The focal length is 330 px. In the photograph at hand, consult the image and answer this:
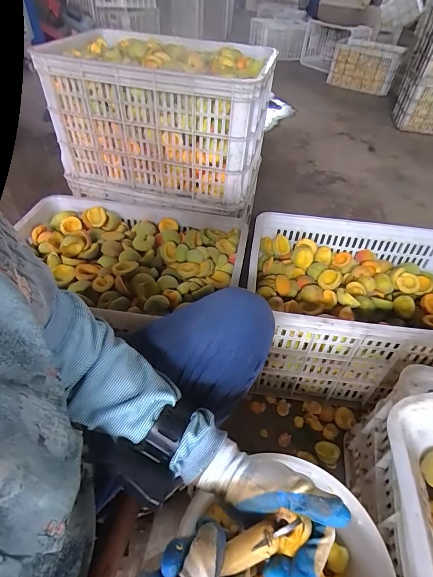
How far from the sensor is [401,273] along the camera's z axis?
0.827 m

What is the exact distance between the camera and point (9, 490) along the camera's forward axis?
216mm

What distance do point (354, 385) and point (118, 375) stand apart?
1.928 feet

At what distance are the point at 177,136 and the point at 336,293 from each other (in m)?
0.508

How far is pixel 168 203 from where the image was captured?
33.70 inches

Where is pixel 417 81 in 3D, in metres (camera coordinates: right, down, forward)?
(1.290, -1.329, 2.119)

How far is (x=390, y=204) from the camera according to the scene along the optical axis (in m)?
1.618

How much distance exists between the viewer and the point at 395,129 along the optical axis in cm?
228.8

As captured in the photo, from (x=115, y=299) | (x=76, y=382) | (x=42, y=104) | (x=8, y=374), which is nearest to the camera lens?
(x=8, y=374)

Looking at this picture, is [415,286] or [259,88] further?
[415,286]

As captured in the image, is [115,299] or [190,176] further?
[190,176]

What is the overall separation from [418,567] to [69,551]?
0.326 meters

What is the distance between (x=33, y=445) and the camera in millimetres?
251

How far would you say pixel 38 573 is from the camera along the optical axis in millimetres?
268

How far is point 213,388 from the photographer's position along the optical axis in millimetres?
435

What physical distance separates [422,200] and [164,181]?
4.476 feet

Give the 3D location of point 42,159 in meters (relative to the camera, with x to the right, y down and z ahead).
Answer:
(-0.973, -0.726, 1.848)

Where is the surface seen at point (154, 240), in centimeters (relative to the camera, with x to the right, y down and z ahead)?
(-14.6, -11.2, 77.4)

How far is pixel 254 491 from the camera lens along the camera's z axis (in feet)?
1.029

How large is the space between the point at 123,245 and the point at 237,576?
62.7cm

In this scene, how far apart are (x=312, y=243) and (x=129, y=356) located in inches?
25.25

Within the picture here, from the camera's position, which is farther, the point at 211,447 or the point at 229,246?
the point at 229,246

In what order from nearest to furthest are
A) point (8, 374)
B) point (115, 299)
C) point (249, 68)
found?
point (8, 374) → point (115, 299) → point (249, 68)
